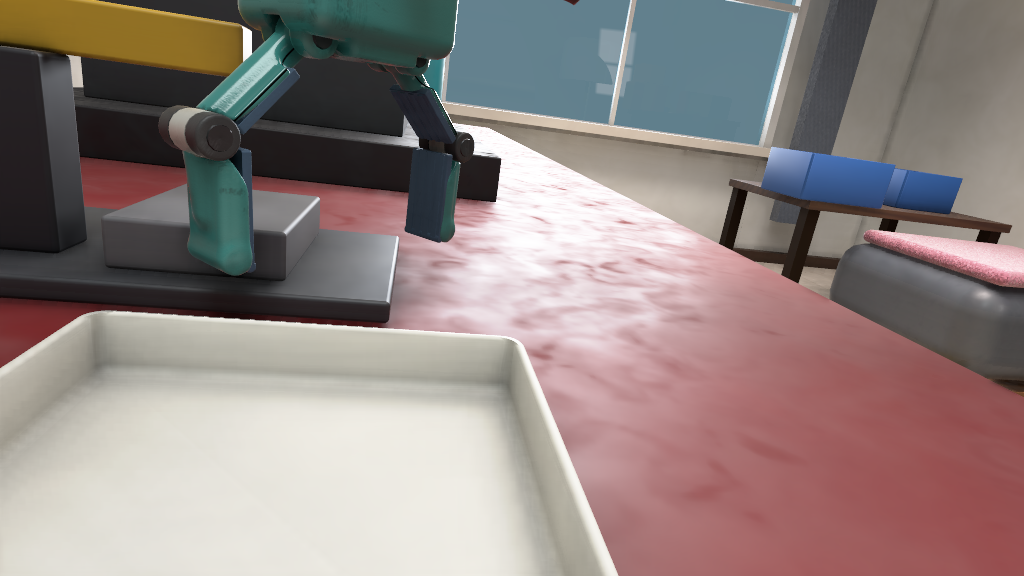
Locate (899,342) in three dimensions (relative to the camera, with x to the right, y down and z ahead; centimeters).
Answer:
(21.5, 3.0, 31.3)

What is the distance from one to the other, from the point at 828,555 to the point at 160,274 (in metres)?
0.251

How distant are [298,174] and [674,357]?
42.1 centimetres

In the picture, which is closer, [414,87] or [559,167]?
[414,87]

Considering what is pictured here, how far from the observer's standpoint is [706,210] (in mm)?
4229

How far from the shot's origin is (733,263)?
0.452 m

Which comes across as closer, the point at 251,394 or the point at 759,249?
the point at 251,394

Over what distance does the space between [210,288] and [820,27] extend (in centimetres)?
468.9

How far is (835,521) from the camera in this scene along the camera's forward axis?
15.4cm

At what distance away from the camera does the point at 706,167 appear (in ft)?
13.517

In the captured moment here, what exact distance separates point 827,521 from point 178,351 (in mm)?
192

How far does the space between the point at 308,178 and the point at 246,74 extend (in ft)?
1.193

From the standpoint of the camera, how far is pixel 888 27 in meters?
3.991

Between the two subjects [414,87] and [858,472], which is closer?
[858,472]

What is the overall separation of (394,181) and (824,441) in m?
0.449

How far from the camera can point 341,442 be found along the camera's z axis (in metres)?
0.152

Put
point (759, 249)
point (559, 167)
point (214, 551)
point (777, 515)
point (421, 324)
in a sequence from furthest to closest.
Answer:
1. point (759, 249)
2. point (559, 167)
3. point (421, 324)
4. point (777, 515)
5. point (214, 551)

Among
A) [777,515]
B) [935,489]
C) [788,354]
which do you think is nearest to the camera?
[777,515]

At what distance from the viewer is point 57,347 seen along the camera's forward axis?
0.147 metres

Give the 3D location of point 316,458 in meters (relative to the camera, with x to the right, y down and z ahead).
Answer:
(-0.050, 0.043, 0.144)

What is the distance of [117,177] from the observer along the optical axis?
0.445m

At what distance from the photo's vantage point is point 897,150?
13.699 ft

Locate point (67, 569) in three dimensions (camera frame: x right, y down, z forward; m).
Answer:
(-0.082, 0.052, 0.104)
